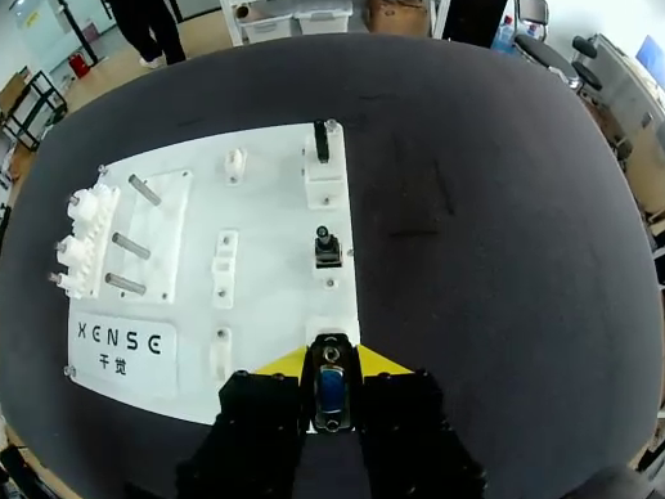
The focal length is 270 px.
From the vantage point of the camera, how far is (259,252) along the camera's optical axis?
0.195 m

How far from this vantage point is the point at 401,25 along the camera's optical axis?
1.030m

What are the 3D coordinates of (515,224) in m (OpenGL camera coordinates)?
(0.162, 0.023, -0.203)

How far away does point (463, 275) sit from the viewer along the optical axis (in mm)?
190

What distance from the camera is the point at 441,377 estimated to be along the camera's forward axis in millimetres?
167

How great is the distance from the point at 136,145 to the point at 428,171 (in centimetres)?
33.2

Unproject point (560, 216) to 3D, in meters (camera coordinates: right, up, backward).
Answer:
(0.231, 0.035, -0.204)

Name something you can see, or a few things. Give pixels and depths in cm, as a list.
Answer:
- black plug (328, 250): 16.7 cm
- small black-and-blue connector (331, 391): 9.5 cm

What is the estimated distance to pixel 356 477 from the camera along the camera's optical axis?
143 mm

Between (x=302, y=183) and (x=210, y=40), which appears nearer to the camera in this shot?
(x=302, y=183)

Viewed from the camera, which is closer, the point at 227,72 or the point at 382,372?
the point at 382,372

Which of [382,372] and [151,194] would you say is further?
[151,194]

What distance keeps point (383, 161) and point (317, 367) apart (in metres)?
0.183

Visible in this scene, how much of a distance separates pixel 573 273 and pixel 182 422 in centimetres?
36.6

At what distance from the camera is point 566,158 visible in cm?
23.0

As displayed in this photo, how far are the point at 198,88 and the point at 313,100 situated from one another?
6.63 inches

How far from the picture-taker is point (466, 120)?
24.5 cm

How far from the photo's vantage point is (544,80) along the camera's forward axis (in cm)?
29.1
